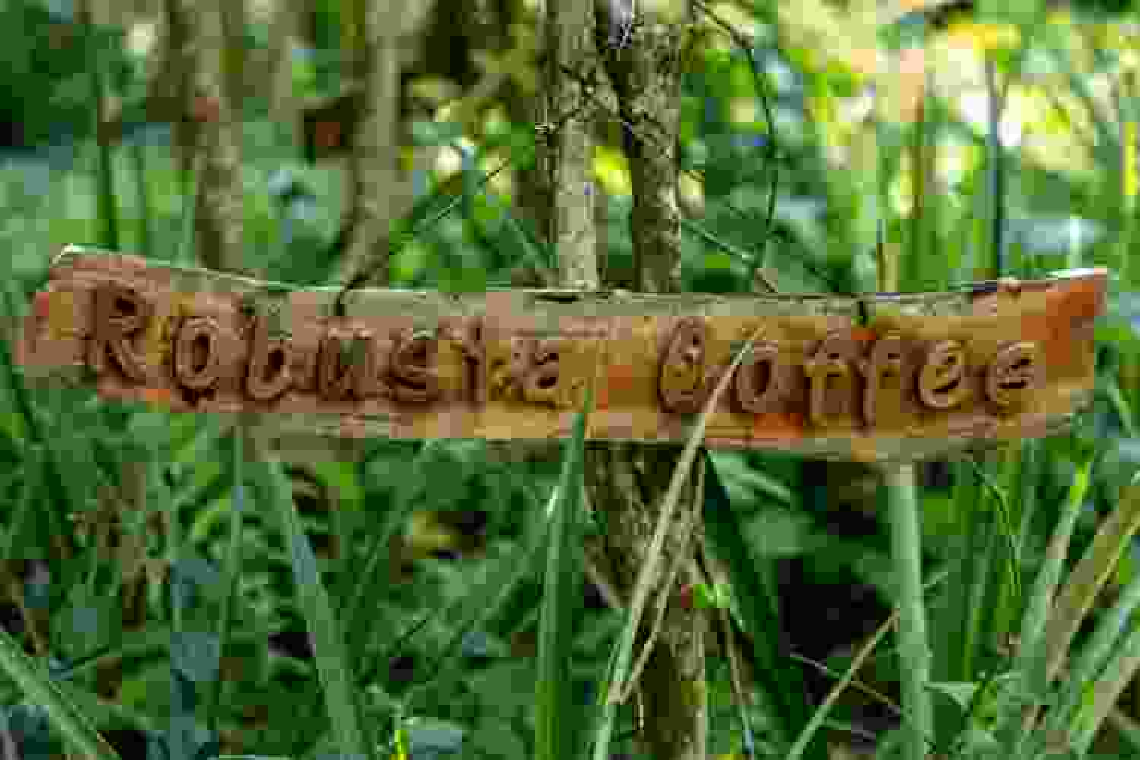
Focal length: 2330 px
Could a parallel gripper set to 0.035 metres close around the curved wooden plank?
no
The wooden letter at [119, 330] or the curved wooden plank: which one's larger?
the curved wooden plank
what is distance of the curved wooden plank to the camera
about 1.30 metres
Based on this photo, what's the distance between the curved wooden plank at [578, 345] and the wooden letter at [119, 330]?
about 0.25 metres
